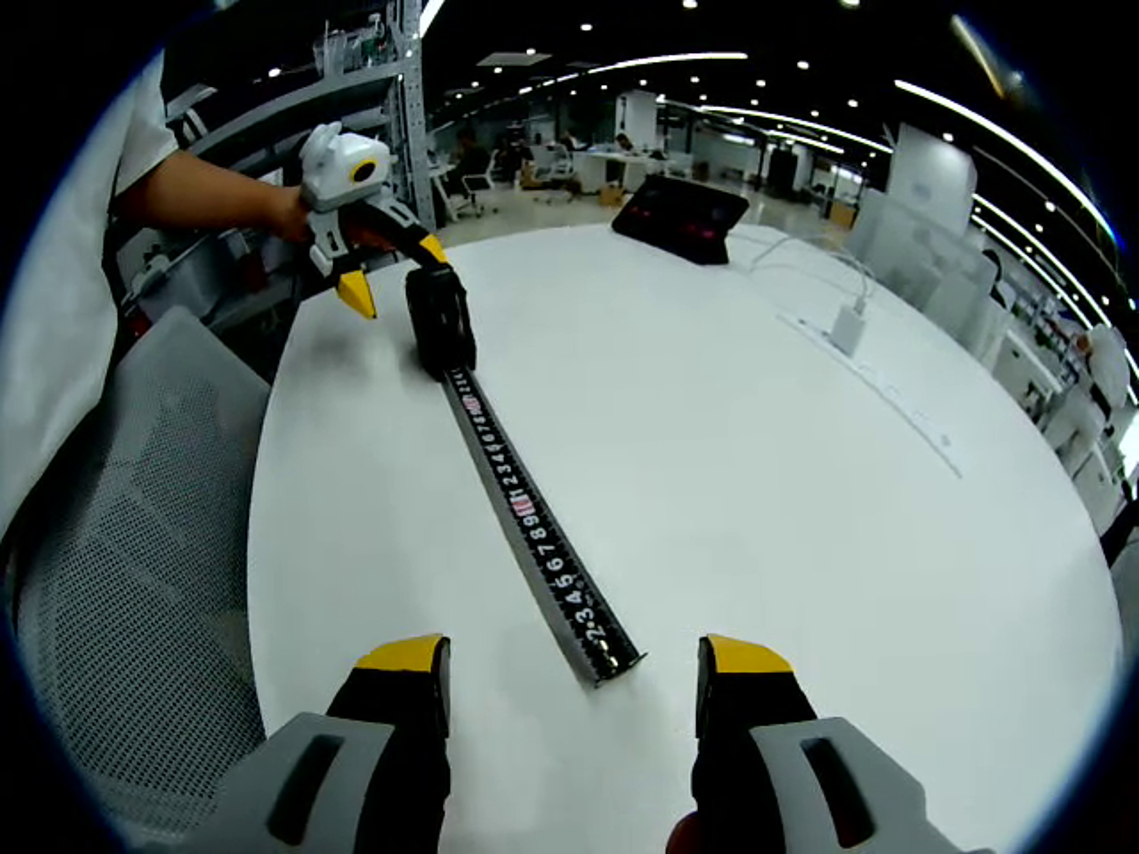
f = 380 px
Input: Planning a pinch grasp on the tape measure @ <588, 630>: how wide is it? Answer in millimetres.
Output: Approx. 27 mm.
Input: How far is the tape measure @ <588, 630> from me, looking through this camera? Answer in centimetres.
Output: Approx. 15.5 cm.
